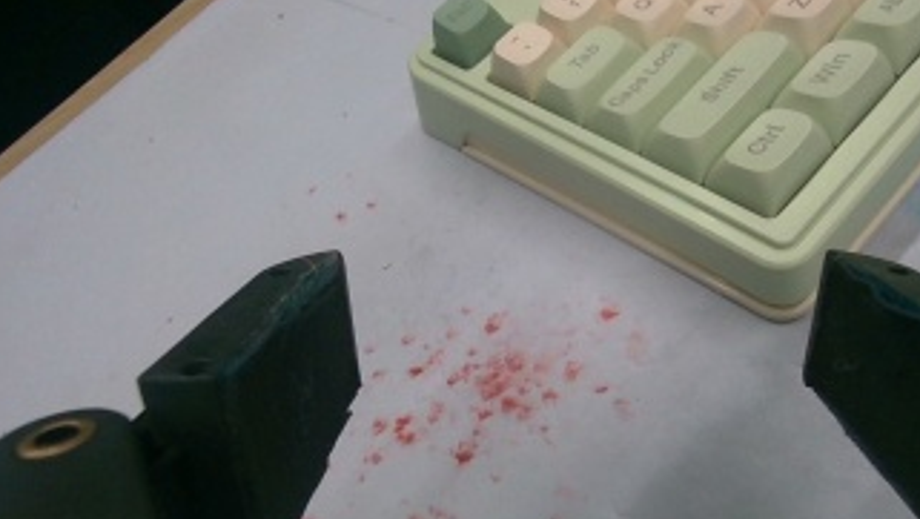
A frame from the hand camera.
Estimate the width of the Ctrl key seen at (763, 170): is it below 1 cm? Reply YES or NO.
NO
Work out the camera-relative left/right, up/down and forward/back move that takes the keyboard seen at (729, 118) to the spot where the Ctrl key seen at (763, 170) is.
Right: 0.4 cm, then down: 1.4 cm, then back: 1.1 cm
